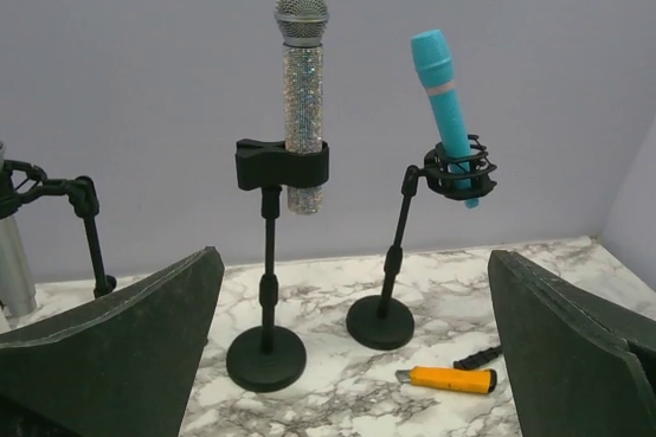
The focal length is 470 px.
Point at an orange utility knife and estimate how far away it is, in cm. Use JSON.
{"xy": [443, 378], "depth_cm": 64.9}
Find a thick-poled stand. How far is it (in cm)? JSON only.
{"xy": [268, 354], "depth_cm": 64.0}
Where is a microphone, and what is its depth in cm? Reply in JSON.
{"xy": [301, 15], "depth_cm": 41.9}
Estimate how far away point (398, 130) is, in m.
0.791
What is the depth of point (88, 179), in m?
0.445
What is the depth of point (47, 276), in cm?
72.3
